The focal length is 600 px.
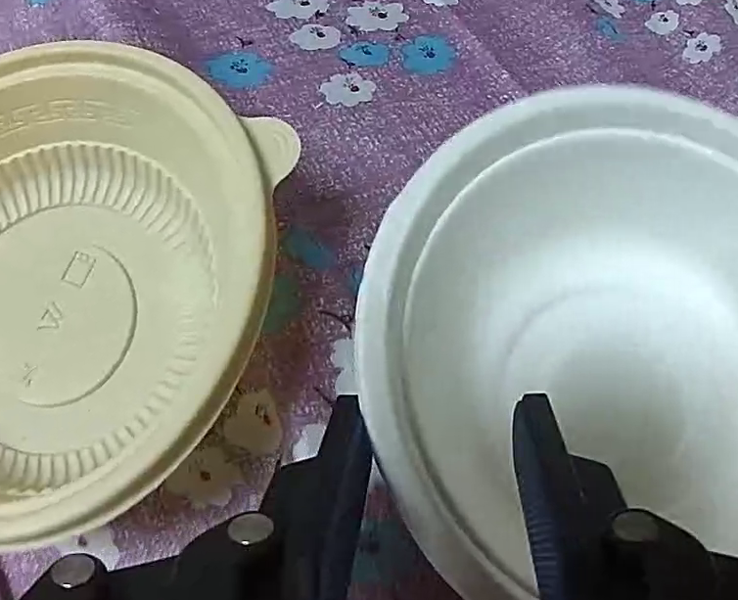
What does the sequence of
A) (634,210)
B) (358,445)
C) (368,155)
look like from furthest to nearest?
(368,155), (634,210), (358,445)

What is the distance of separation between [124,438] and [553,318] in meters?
0.126

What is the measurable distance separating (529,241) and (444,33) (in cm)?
13.5

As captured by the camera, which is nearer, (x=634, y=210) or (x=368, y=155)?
(x=634, y=210)

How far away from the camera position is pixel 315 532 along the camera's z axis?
0.084m

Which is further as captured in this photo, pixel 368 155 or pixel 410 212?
pixel 368 155

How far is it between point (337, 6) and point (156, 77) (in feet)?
0.395

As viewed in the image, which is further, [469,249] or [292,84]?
[292,84]

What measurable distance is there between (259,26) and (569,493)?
0.743 feet

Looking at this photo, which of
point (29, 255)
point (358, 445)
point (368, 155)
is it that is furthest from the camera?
point (368, 155)

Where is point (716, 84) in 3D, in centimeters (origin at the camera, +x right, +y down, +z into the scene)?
(16.7, -10.3, 24.3)

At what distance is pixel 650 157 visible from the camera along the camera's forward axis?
0.510 feet

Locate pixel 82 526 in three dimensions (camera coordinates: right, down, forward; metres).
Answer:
(-0.061, 0.047, 0.109)

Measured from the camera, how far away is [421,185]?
0.473 ft

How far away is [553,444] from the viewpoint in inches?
3.97

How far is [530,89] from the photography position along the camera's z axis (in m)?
0.234

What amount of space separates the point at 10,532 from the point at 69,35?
0.658ft

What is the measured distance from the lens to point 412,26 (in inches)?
9.75

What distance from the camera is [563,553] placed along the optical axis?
0.250 ft

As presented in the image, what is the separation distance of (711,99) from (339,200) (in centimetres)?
18.7

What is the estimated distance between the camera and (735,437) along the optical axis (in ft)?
0.477

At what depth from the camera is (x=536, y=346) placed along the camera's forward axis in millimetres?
159

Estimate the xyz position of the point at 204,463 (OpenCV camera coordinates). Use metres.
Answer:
(-0.047, 0.046, 0.161)
